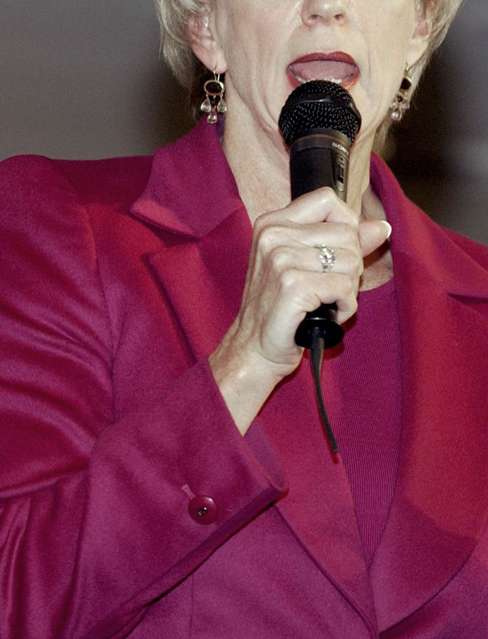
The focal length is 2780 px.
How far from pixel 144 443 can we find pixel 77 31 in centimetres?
344

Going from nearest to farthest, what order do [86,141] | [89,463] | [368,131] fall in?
1. [89,463]
2. [368,131]
3. [86,141]

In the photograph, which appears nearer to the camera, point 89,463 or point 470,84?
point 89,463

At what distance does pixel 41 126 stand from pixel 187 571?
11.0 feet

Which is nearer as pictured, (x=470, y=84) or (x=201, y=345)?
(x=201, y=345)

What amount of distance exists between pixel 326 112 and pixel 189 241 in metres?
0.69

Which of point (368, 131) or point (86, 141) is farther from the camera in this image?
point (86, 141)

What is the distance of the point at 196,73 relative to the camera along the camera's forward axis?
4.25 metres

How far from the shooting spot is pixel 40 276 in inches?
132

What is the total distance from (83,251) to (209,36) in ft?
2.27

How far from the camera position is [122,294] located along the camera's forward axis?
340cm

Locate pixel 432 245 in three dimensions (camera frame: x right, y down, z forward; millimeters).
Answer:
(280, -111, 4131)

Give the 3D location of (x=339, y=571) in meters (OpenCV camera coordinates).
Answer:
(0.11, 0.29, 3.16)

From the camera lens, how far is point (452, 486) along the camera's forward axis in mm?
3436

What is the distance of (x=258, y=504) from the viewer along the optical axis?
2.94 metres

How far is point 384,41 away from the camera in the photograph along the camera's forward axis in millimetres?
3760

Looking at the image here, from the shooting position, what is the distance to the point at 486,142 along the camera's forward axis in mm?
6342

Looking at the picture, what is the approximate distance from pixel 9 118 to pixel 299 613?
324cm

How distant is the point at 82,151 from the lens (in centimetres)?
625

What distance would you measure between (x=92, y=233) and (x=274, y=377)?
0.68 meters

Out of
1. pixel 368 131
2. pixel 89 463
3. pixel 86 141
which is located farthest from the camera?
pixel 86 141

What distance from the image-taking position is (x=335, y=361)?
3.72m

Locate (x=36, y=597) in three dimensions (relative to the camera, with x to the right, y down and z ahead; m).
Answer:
(-0.22, 0.29, 2.92)
